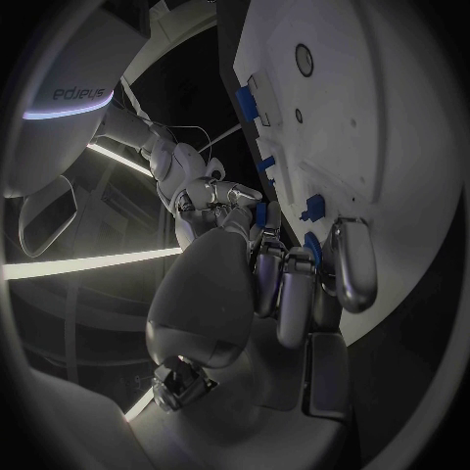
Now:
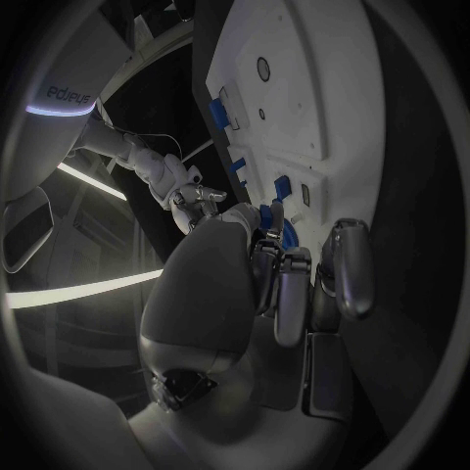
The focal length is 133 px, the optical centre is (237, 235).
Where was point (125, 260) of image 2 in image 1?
[150, 234]
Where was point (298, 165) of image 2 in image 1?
[337, 190]
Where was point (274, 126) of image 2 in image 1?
[314, 135]
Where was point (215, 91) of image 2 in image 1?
[244, 78]
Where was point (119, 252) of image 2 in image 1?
[145, 226]
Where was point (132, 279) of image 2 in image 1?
[155, 254]
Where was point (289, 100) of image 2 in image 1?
[338, 110]
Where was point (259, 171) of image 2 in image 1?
[291, 175]
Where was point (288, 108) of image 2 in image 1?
[336, 119]
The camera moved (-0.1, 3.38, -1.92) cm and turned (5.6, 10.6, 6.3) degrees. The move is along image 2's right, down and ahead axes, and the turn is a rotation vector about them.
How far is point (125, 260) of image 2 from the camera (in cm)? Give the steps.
In image 1: (150, 234)
Lens distortion: too large to triangulate
Estimated depth ~ 225.9 cm
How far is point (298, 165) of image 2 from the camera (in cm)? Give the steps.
In image 1: (337, 190)
Lens distortion: too large to triangulate
Estimated depth ~ 14.0 cm
